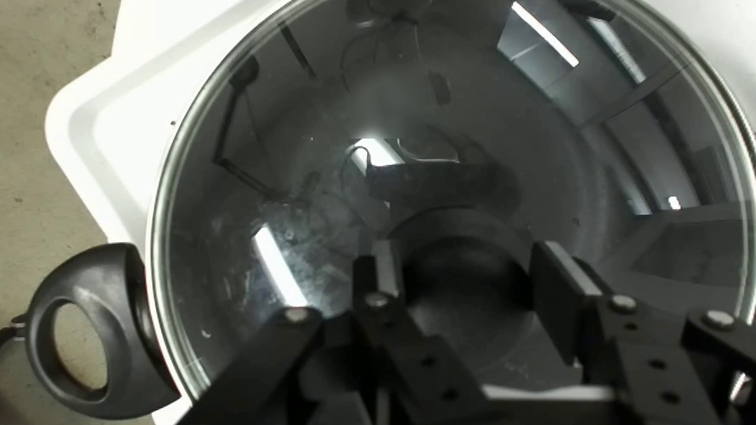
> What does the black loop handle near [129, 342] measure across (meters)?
The width of the black loop handle near [129, 342] is 0.057m.
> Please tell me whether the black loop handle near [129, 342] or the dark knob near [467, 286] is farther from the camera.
Comparing the dark knob near [467, 286] and the black loop handle near [129, 342], the more distant object is the black loop handle.
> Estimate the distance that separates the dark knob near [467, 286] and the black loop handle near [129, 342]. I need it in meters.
In the real scene, the dark knob near [467, 286] and the black loop handle near [129, 342] are separated by 0.177m, point to point.
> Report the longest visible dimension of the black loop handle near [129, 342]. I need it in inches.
From one end to the other, the black loop handle near [129, 342] is roughly 3.4in.
